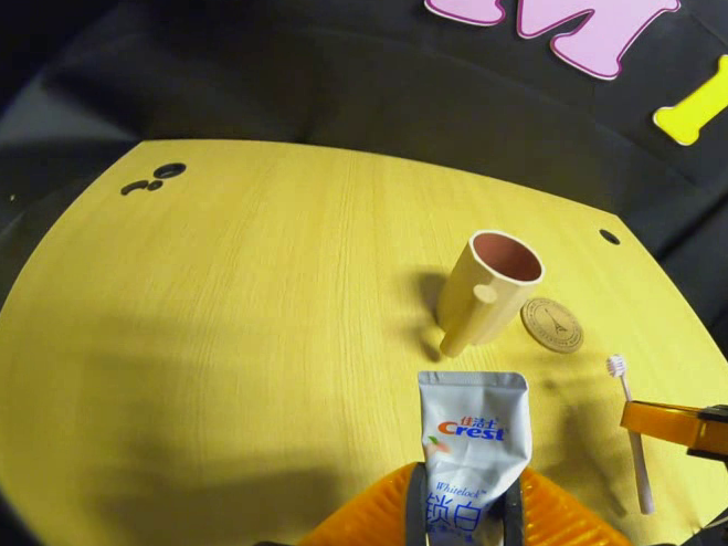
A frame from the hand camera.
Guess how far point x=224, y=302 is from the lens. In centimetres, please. 33.4 cm
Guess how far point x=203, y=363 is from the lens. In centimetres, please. 28.0 cm
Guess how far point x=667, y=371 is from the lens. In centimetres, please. 35.2 cm
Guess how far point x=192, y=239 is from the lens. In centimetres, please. 39.1 cm
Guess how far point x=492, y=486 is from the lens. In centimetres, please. 9.3 cm
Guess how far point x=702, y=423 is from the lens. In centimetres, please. 14.2 cm
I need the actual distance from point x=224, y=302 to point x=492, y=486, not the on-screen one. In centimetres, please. 30.5 cm
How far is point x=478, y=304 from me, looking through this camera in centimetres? 26.3 cm
